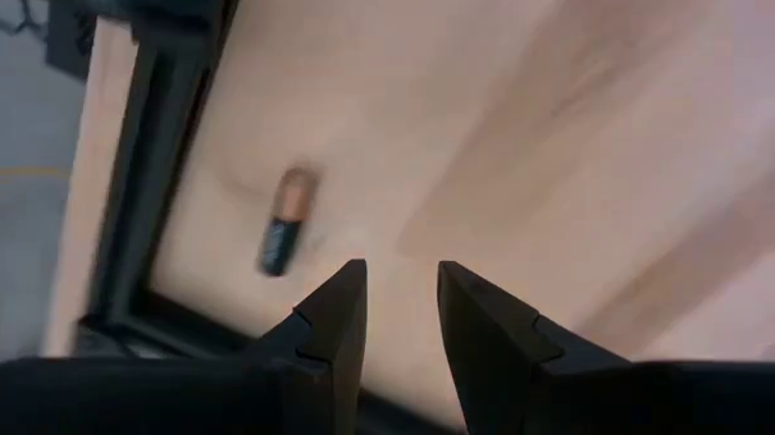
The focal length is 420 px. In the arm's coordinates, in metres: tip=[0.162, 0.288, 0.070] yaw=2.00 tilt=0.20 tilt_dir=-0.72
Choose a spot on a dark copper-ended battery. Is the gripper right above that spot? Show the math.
Dark copper-ended battery: pixel (279, 221)
Going straight down, the gripper lands at: (424, 187)
Error right in the image ≈ -0.062 m
Error up in the image ≈ -0.018 m
Image right, in the arm's axes = (cos(yaw), sin(yaw)) = (cos(2.00), sin(2.00)) = (-0.416, 0.909)
Image up, in the arm's axes = (-sin(yaw), cos(yaw)) = (-0.909, -0.416)
Move = error right × image right + error up × image up = -0.062 × (-0.416, 0.909) + (-0.018) × (-0.909, -0.416) = (0.042, -0.049) m
Target = tip + move = (0.162, 0.288) + (0.042, -0.049) = (0.204, 0.239) m
Length of the move = √(0.042² + (-0.049)²) = 0.065 m
Lined up (within 0.02 m)? 0.065 ≥ 0.02, so no
